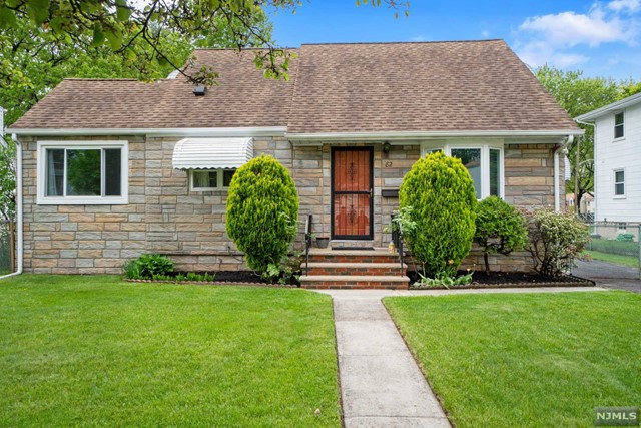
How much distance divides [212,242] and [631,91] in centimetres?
2953

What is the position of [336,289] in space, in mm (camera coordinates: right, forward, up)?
(297, 7617, -1437)

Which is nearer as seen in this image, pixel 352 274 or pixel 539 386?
pixel 539 386

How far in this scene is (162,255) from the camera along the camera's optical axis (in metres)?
9.34

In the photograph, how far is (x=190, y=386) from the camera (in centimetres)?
323

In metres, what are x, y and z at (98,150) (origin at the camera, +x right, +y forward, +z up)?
(-5.27, 9.45, 1.50)

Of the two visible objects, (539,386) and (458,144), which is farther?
(458,144)

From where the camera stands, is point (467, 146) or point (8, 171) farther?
point (8, 171)

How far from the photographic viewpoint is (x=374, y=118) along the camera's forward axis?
9.43 metres

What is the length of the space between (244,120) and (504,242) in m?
6.45

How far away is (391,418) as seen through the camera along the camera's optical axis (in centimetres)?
281

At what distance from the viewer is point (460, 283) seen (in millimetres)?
7914

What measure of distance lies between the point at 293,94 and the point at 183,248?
189 inches

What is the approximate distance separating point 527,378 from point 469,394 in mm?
688

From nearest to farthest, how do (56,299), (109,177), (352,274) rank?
(56,299) → (352,274) → (109,177)

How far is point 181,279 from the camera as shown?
27.2 ft

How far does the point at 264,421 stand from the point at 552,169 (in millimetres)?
8890

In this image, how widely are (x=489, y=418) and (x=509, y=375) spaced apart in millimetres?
853

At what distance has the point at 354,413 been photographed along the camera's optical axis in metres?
2.87

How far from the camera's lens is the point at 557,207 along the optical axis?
8.96 metres

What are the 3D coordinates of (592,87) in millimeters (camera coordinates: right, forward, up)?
(19393, 28391, 9000)

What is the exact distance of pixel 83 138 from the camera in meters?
9.38

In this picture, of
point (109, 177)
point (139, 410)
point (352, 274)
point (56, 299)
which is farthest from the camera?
point (109, 177)
